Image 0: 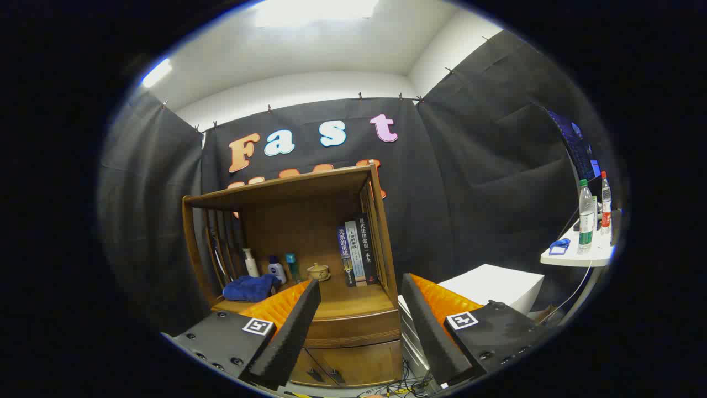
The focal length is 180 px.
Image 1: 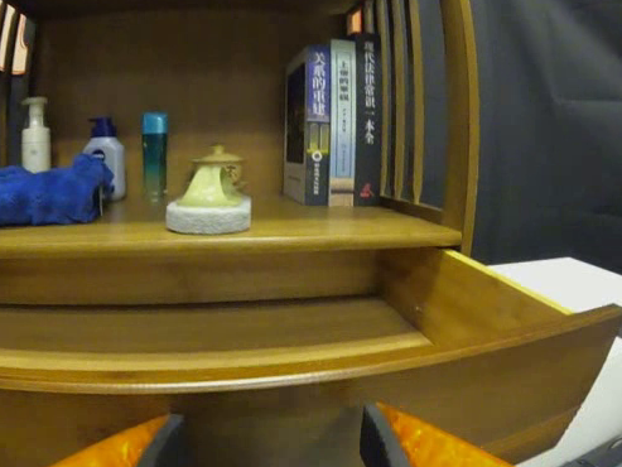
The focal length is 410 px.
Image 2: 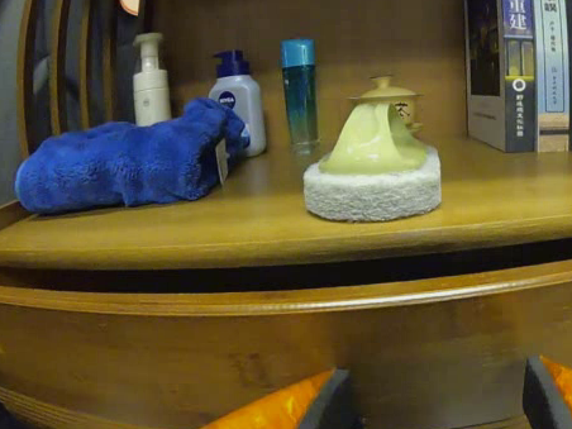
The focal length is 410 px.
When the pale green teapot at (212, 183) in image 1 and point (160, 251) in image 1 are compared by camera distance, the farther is the pale green teapot at (212, 183) in image 1.
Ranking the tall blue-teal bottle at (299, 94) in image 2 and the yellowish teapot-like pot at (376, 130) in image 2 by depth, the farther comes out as the tall blue-teal bottle.
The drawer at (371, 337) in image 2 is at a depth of 12.8 centimeters.
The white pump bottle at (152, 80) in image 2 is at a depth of 46.8 centimeters.
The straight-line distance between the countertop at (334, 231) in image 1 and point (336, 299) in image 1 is 16.7 centimeters.
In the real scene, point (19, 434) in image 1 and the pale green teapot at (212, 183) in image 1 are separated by 28.9 centimeters, point to point.
